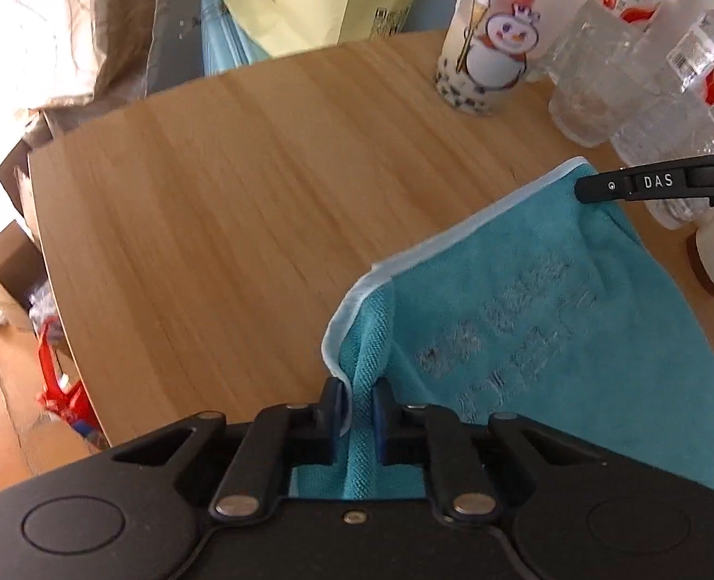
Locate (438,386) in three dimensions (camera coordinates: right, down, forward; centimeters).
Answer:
(3.6, 4.3, 17.4)

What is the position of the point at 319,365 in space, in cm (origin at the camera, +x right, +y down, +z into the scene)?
(-1.7, 3.5, 18.7)

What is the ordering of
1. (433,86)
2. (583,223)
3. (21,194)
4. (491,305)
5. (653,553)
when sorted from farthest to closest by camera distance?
(21,194)
(433,86)
(583,223)
(491,305)
(653,553)

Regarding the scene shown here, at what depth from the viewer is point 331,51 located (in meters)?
0.28

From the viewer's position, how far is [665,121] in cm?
24.8

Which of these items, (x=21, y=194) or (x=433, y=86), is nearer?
(x=433, y=86)

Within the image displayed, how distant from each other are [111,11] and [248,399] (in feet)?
2.20

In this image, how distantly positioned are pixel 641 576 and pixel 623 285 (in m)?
0.24

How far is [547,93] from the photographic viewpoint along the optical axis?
0.31 m

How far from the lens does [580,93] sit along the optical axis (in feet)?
0.85

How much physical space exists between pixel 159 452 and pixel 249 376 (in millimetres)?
103

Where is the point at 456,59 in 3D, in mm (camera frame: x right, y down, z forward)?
(68, -156, 241)

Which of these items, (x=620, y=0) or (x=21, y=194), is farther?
(x=21, y=194)

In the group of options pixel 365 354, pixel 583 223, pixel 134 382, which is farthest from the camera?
pixel 583 223

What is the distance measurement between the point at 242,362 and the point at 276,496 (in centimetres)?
12.6

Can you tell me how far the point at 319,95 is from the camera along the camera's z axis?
255 mm

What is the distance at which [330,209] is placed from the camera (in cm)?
22.1

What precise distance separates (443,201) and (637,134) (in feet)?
0.71

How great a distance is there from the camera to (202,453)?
0.07 m

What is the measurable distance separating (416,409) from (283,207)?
0.489 feet

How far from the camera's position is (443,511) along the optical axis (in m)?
0.06

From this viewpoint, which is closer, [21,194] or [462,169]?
[462,169]

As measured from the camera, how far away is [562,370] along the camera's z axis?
199 mm
